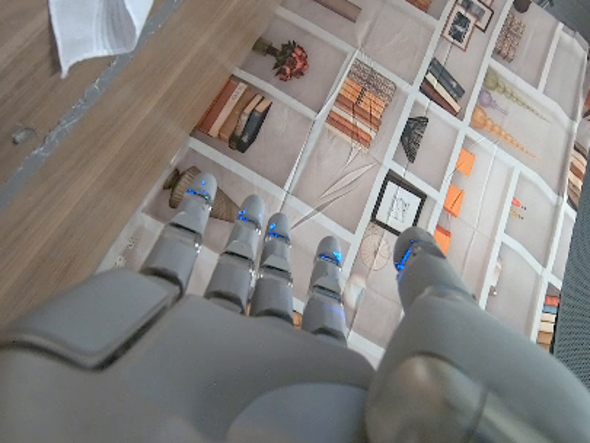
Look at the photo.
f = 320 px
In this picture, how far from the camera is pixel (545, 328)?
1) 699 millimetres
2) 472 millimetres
1)
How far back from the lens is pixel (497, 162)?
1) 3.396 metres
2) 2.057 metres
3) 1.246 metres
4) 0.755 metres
4)
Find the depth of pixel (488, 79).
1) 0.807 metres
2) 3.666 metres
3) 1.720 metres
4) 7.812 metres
1)
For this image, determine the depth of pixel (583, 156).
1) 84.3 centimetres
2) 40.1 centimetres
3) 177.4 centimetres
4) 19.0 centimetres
1)
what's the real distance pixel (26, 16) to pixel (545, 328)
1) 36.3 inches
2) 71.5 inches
1)
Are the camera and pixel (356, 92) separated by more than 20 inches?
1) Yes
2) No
1)
